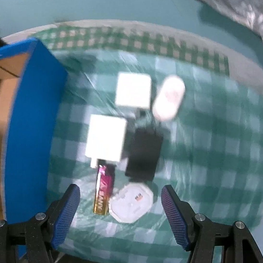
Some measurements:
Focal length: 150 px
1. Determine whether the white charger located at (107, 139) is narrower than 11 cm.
Yes
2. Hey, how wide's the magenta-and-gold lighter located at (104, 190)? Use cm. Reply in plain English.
roughly 2.6 cm
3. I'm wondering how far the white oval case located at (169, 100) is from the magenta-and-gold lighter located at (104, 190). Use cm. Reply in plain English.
That's roughly 16.2 cm.
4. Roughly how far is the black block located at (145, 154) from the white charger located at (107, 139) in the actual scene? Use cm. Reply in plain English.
Roughly 5.4 cm in a straight line.
